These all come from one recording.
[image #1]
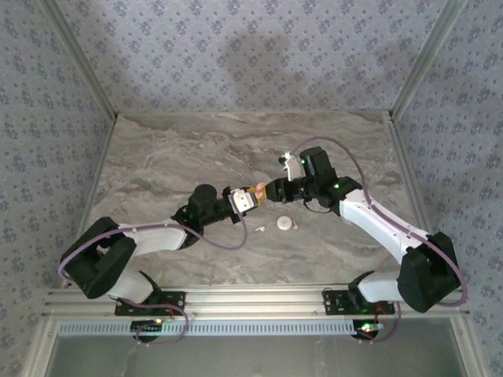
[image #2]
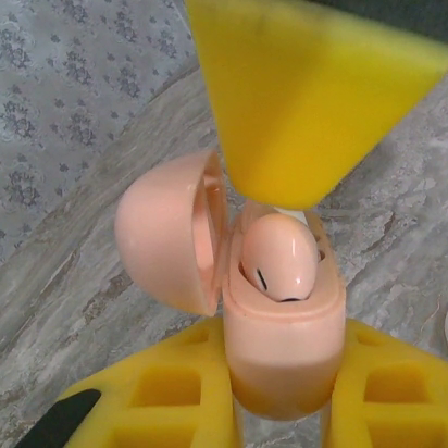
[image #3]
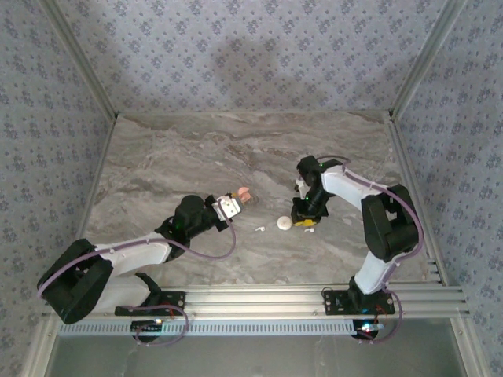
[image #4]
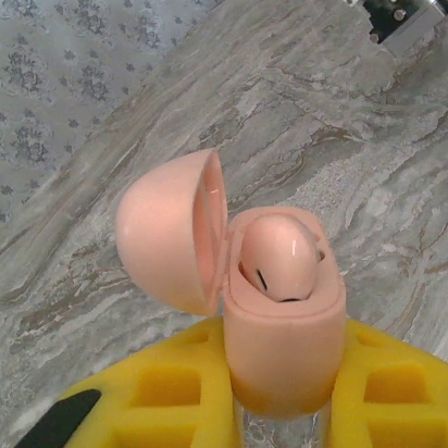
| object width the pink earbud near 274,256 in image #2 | 1.3 cm. |
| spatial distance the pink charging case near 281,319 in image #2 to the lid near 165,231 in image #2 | 2.2 cm. |
